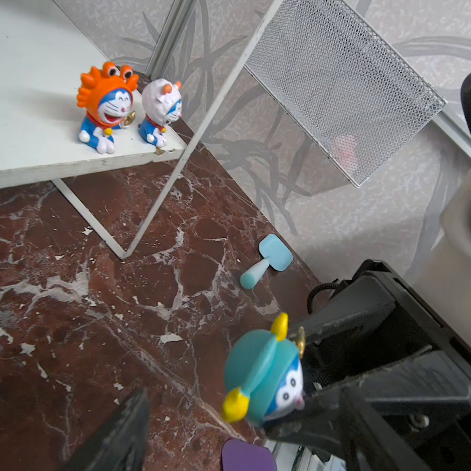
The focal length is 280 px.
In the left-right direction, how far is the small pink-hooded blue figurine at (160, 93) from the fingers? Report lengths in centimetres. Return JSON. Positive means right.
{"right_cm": -5.7}
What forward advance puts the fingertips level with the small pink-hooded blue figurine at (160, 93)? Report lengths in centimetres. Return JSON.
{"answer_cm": 16.6}
